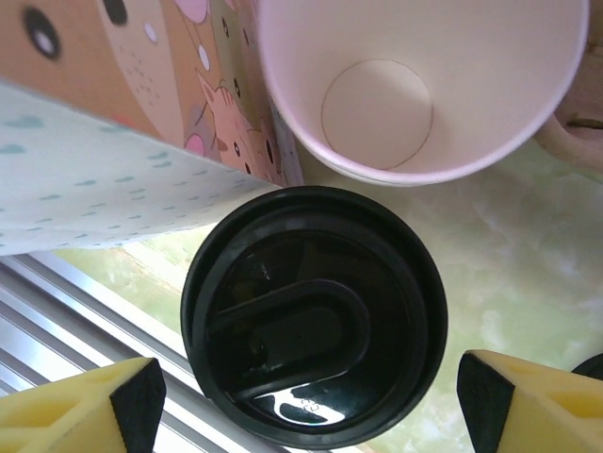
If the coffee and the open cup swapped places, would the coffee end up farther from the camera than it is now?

Yes.

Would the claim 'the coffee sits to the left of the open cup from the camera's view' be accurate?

Yes.

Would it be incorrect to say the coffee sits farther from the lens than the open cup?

Yes.

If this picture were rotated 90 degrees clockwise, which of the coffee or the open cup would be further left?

The coffee.

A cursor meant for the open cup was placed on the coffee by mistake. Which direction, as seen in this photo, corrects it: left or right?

Right.

